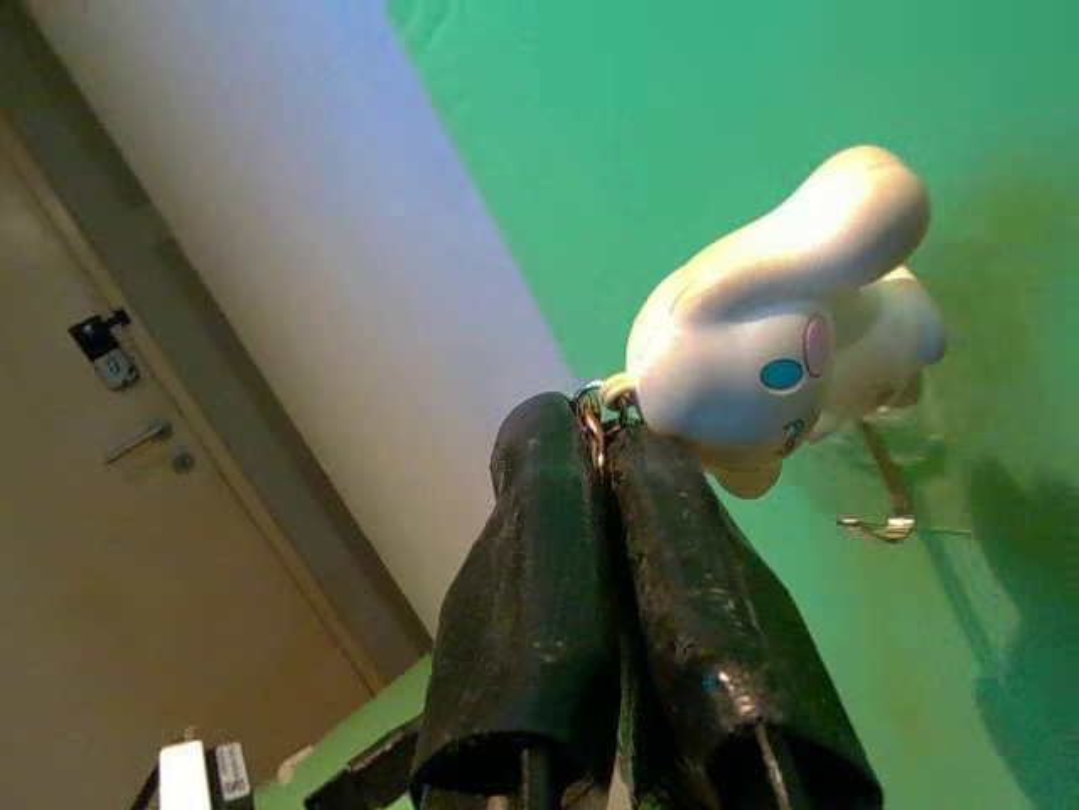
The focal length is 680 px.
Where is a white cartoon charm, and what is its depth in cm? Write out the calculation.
Position in the image: (779, 334)
Edge pixels: (661, 432), (916, 249)
Size in the image = √((916 − 661)² + (432 − 249)²) = 314 px
True size ≈ 3.8 cm
Distance from the camera = focal length × true size / size in the image = 680 × 3.8 / 314 = 8.2 cm
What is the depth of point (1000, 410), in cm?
10.1
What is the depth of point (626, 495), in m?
0.076
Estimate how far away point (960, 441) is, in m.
0.109
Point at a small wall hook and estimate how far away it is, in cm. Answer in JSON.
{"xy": [896, 529], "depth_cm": 12.7}
